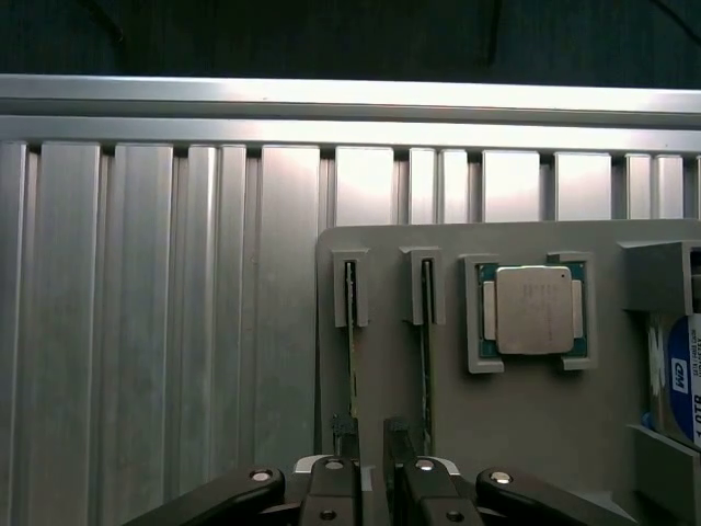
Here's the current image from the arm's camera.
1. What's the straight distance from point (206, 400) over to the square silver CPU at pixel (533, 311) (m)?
About 0.173 m
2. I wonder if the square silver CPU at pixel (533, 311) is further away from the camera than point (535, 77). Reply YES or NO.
NO
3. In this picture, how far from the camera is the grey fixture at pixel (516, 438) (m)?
About 0.221 m
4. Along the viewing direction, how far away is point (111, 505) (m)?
About 0.223 m
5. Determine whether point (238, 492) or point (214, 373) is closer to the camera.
Point (238, 492)
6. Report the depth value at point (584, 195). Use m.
About 0.234 m
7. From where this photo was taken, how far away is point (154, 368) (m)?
About 0.227 m
